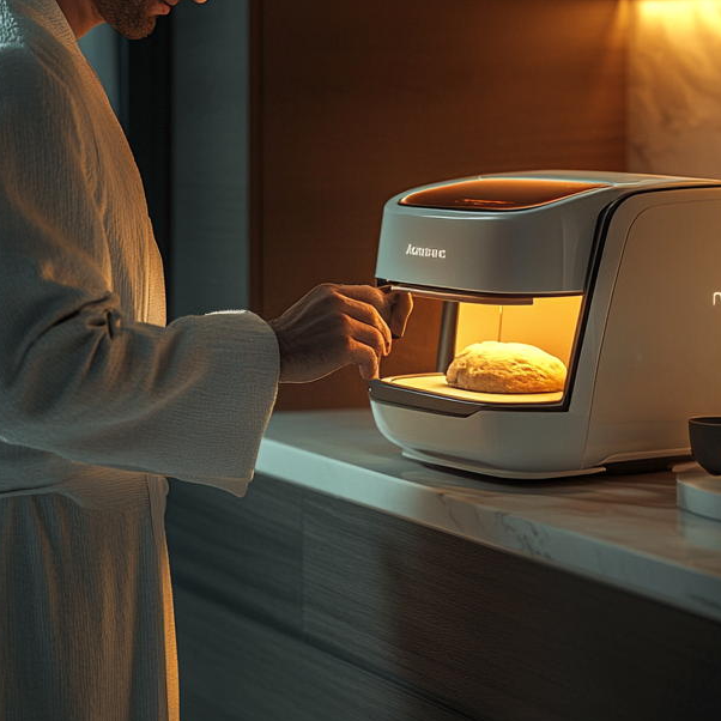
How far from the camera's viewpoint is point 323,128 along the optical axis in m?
2.10

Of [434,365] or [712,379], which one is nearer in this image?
[712,379]

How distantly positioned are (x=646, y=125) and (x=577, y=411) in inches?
36.6

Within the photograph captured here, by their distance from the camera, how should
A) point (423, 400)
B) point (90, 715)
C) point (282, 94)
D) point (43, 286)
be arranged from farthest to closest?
point (282, 94)
point (423, 400)
point (90, 715)
point (43, 286)

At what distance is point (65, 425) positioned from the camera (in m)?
1.19

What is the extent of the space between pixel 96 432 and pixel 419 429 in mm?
527

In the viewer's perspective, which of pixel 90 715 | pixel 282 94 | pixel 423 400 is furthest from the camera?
pixel 282 94

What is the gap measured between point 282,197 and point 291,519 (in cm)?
52

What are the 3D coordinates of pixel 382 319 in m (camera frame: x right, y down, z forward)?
(0.02, -0.04, 1.44)

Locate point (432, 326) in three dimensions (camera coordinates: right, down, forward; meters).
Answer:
(0.11, -0.05, 2.11)

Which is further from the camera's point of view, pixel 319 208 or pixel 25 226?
pixel 319 208

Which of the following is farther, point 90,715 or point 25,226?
point 90,715

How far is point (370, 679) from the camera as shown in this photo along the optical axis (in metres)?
1.70

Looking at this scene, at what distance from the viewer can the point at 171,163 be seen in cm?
226

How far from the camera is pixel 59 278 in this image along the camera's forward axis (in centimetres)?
116

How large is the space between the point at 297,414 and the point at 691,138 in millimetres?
790

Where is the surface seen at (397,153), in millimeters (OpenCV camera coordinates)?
(57, -321, 2161)

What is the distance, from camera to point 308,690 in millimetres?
1817

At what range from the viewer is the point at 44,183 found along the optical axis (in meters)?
1.18

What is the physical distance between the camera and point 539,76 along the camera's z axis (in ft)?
7.39

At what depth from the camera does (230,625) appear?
198 cm

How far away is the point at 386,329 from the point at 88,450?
0.36 metres

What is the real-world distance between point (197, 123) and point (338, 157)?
0.24 meters
